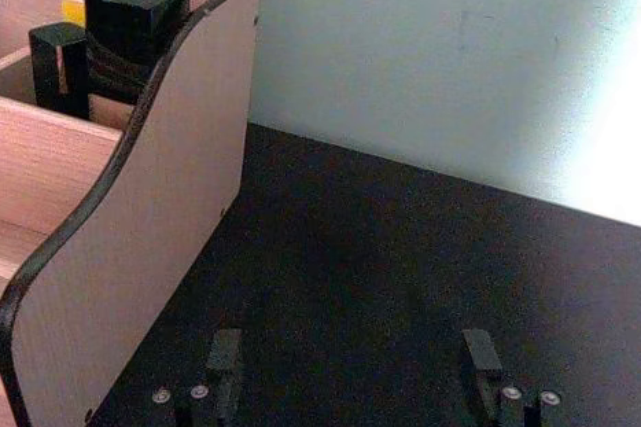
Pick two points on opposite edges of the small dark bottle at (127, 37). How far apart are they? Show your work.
Real size ≈ 3.1 cm
Edges: (87, 37), (175, 37)
Size in pixels = 175 - 87 = 88 px
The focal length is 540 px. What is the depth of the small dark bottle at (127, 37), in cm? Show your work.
Depth = focal length × real size / size in pixels = 540 × 3.1 / 88 = 19.0 cm
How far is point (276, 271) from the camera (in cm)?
29.7
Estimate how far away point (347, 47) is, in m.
0.39
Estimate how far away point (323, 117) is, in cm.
42.3
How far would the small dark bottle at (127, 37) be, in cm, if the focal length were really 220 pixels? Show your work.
Depth = focal length × real size / size in pixels = 220 × 3.1 / 88 = 7.8 cm
